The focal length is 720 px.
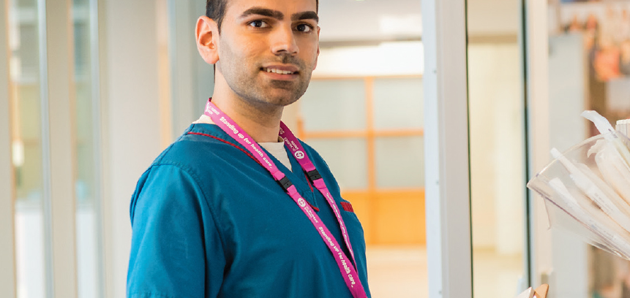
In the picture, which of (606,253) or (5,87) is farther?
(5,87)

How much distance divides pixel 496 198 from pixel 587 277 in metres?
0.49

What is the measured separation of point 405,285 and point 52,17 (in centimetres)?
515

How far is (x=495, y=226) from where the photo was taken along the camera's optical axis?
219cm

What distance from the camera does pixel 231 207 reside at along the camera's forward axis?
1204mm

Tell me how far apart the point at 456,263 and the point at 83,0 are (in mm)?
3880

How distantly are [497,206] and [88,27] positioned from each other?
12.3ft

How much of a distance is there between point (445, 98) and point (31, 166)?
322 centimetres

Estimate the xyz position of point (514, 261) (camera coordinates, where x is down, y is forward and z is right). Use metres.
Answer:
(0.35, 2.20, 0.61)

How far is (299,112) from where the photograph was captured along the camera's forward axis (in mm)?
9922

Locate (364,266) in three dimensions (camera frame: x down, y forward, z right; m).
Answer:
(0.24, 1.47, 0.10)

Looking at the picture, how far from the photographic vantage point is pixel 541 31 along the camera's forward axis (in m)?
2.14

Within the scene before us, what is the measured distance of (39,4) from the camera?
4.53 metres

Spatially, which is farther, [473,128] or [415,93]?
[415,93]

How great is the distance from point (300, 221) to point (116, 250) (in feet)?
14.0

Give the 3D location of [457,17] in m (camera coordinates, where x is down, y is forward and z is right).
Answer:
(-0.37, 2.00, 0.40)

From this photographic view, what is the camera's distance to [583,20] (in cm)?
258

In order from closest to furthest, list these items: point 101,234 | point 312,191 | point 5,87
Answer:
1. point 312,191
2. point 5,87
3. point 101,234

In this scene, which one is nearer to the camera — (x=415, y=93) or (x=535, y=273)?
(x=535, y=273)

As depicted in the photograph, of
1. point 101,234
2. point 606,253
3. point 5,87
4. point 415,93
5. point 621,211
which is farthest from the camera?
point 415,93

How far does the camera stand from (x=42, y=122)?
453 cm

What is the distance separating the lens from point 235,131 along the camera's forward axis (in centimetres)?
133

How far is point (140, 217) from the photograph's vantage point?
118cm
